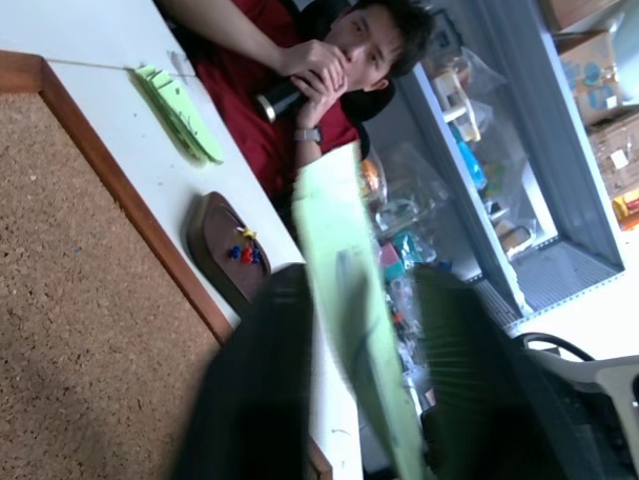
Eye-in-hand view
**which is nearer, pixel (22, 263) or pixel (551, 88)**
pixel (22, 263)

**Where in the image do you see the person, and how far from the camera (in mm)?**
(328, 84), 806 mm

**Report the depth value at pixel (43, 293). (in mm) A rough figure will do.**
about 147 mm

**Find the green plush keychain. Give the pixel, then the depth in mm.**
I can't see the green plush keychain here.

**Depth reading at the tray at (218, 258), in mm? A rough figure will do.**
about 303 mm

